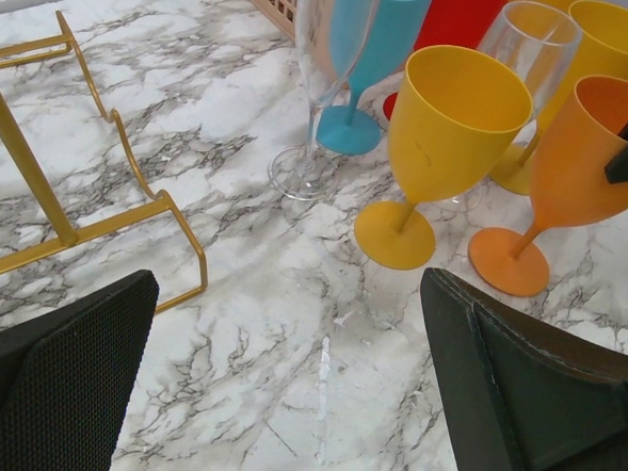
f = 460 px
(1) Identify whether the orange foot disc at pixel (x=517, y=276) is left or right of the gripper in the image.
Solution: Right.
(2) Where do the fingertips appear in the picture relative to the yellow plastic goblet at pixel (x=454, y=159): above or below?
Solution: Below.
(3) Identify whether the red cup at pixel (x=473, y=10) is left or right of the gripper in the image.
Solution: Right.
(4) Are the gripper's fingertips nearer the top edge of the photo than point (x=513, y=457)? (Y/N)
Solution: Y.
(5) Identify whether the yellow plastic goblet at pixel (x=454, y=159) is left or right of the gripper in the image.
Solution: Right.
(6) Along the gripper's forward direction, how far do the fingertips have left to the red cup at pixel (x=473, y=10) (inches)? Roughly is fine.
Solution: 12 in.
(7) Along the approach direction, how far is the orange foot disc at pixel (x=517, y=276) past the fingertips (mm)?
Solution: 141 mm.
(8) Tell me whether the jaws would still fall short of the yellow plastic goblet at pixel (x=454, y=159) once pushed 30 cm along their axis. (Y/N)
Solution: N.
